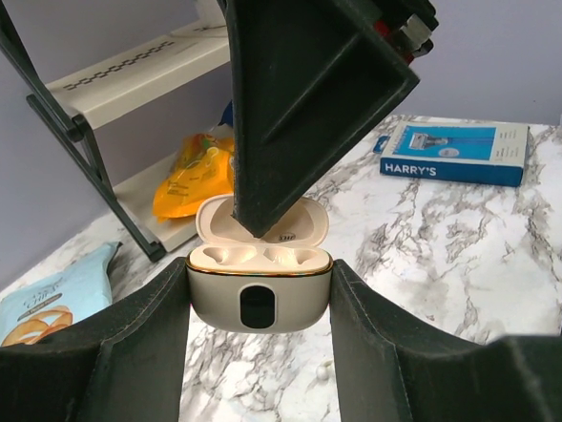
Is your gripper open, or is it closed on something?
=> It is closed on a small white case, which sits between the fingertips.
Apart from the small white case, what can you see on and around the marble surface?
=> A light blue bag, an orange bag, a white shelf with a dark frame, and a blue Harry's box.
Given the charging case at pixel (260, 305) and the blue box at pixel (453, 154), return the one closer to the camera.
=> charging case
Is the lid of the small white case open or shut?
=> The lid of the white case is open.
Can you tell how far the spot at (512, 55) is from the camera, in millimeters? Leave out the unit.
=> 610
